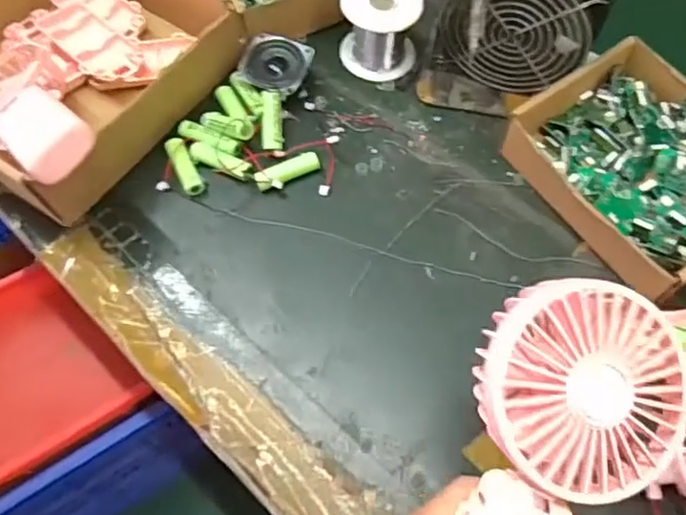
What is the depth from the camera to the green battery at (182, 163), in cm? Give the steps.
Edges: (170, 138), (198, 196)
True size across the view ~ 5.1 cm
Apparent size = sqrt((198 - 170)**2 + (196 - 138)**2) = 64 px
Focal length ~ 590 px
Distance from the camera = focal length * true size / apparent size = 590 * 5.1 / 64 = 47.0 cm
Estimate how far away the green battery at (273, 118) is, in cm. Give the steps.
Edges: (275, 91), (275, 154)
True size across the view ~ 5.1 cm
Apparent size = 154 - 91 = 63 px
Distance from the camera = focal length * true size / apparent size = 590 * 5.1 / 63 = 47.8 cm
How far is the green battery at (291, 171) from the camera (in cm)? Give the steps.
Edges: (257, 186), (319, 158)
True size across the view ~ 5.3 cm
Apparent size = sqrt((319 - 257)**2 + (186 - 158)**2) = 68 px
Distance from the camera = focal length * true size / apparent size = 590 * 5.3 / 68 = 46.0 cm
